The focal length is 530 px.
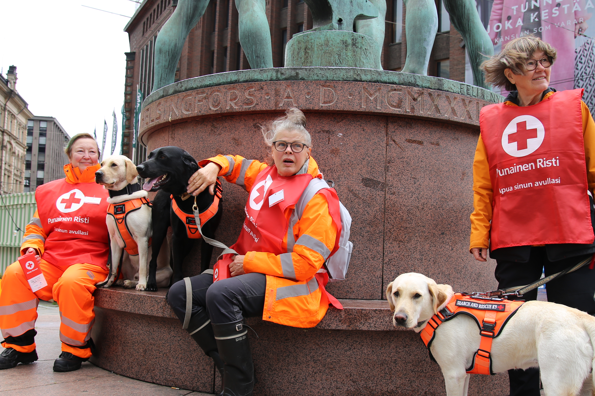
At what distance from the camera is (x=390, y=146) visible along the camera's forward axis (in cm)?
376

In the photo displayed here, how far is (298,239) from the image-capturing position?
9.60 feet

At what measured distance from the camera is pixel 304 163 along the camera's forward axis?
319 centimetres

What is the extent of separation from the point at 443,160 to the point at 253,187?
4.78ft

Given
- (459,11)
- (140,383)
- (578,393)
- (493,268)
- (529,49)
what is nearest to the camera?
(578,393)

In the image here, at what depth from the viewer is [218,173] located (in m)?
3.49

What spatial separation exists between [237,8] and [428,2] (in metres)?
1.74

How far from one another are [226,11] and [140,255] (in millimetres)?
34841

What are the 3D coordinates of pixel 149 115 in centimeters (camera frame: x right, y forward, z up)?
(-126, 456, 70)

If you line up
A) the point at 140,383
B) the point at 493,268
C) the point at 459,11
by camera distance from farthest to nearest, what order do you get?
1. the point at 459,11
2. the point at 493,268
3. the point at 140,383

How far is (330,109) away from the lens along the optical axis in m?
3.71

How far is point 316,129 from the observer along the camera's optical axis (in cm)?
376

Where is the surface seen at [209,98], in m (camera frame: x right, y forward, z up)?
(-0.65, 3.97, 0.73)

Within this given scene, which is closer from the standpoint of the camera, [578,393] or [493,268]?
[578,393]

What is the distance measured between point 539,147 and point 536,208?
324 millimetres

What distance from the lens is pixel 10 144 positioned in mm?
77902

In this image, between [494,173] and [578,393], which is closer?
[578,393]

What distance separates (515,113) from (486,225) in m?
0.63

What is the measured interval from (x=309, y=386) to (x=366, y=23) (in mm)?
3932

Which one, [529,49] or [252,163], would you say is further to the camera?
[252,163]

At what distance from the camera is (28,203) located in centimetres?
1492

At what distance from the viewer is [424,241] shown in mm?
3743

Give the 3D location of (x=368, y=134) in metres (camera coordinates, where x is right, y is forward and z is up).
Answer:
(0.50, 3.75, 0.45)
